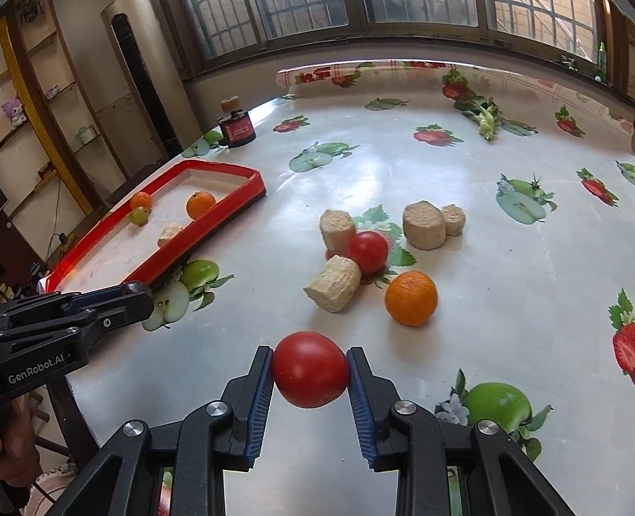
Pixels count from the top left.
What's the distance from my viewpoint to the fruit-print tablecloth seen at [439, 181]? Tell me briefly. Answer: It's roughly 28.8 cm from the lens.
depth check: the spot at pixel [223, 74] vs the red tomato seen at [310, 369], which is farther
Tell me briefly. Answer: The spot at pixel [223, 74] is the farther one.
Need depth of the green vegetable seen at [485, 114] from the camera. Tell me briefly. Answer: Around 35.9 cm.
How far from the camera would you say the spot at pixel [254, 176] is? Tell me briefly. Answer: Roughly 30.3 cm from the viewpoint.
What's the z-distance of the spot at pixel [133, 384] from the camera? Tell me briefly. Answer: About 18.0 cm from the camera.
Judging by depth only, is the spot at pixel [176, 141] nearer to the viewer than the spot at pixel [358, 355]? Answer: no
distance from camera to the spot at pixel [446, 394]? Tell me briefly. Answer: It's roughly 14.2 cm from the lens.
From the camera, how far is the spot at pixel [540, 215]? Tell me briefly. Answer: Maybe 22.7 cm.
